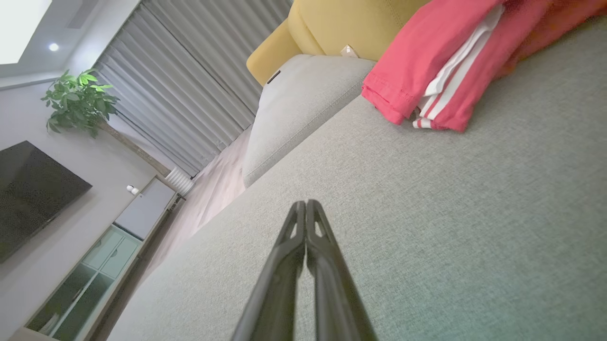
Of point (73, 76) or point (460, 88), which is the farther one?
point (73, 76)

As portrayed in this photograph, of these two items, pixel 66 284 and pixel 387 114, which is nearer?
pixel 387 114

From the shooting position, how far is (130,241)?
2.195 meters

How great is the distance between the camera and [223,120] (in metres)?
3.776

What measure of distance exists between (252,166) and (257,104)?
129.67 inches

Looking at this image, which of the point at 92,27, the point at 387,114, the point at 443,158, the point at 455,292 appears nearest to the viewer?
the point at 455,292

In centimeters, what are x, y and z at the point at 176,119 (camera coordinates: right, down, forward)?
(-201.5, -110.8, 366.8)

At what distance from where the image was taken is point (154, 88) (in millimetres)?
3410

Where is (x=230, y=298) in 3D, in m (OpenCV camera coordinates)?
(-0.083, 0.122, 0.260)

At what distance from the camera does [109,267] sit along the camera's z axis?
75.78 inches

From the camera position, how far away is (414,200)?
0.615 feet

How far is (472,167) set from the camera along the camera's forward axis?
0.568 feet

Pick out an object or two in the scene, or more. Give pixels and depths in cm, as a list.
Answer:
- low cabinet (105,256): 194.0 cm
- plant (78,100): 258.1 cm

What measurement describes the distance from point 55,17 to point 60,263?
2.710 metres

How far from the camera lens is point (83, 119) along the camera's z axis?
2693 millimetres

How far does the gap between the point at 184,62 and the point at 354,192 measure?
13.096 feet

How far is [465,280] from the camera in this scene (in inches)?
5.33

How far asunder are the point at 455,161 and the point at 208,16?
13.020 feet
